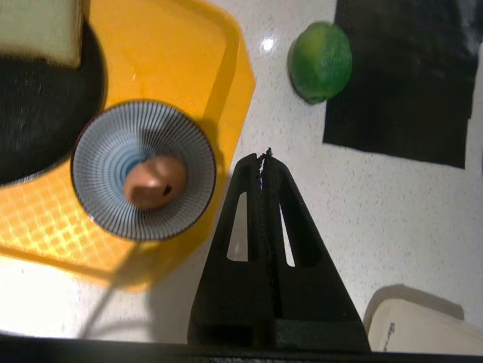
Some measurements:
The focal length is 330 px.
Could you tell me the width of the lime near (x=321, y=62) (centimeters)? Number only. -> 6.8
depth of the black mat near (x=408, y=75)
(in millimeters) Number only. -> 447
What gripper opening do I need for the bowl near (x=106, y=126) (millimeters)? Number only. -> 117
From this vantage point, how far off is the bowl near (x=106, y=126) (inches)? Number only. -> 10.6
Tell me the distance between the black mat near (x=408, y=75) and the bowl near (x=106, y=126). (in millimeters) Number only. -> 407
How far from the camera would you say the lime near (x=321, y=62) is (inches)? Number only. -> 13.3
